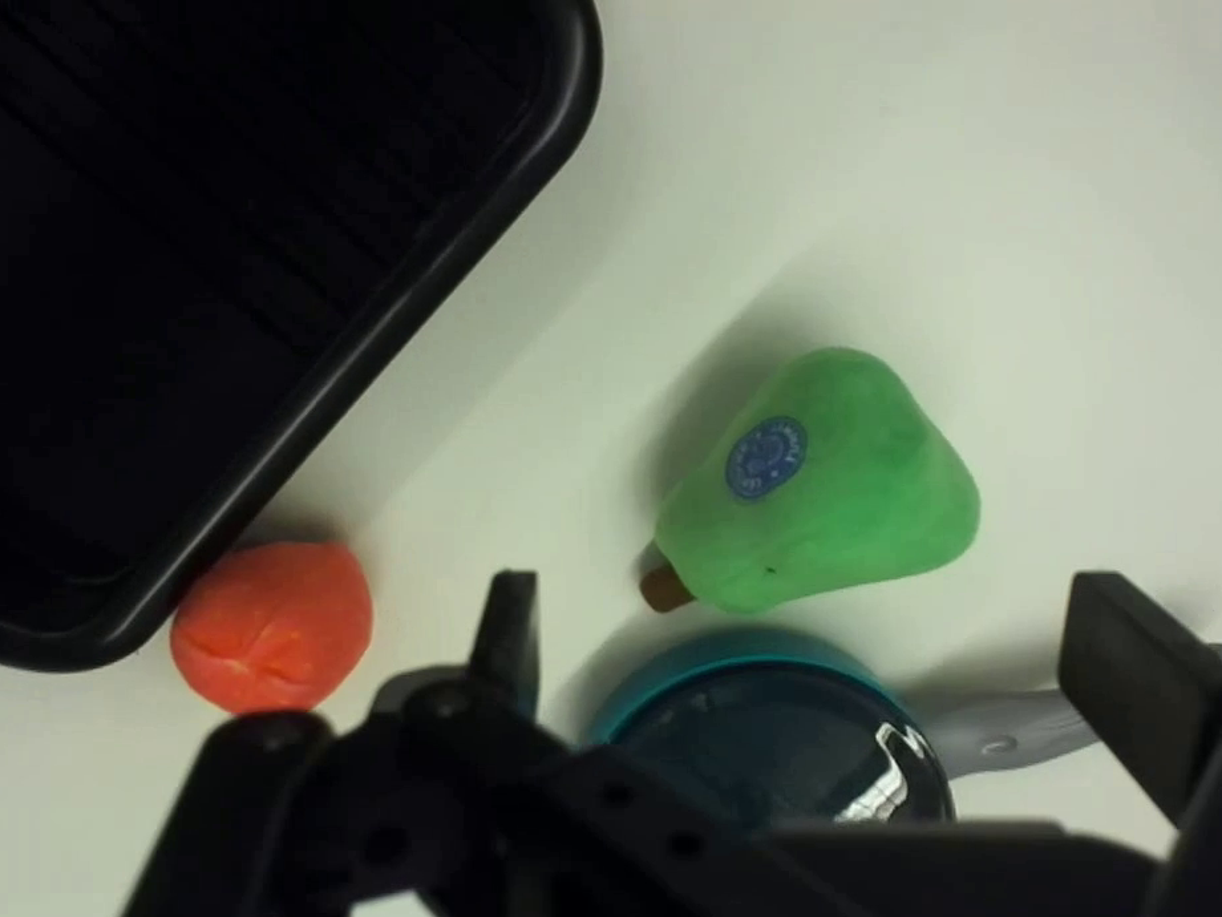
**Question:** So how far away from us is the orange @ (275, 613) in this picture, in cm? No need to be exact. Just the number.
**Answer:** 25

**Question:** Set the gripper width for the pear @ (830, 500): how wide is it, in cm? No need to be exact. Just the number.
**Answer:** 8

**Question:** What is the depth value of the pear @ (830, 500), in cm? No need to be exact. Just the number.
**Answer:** 23

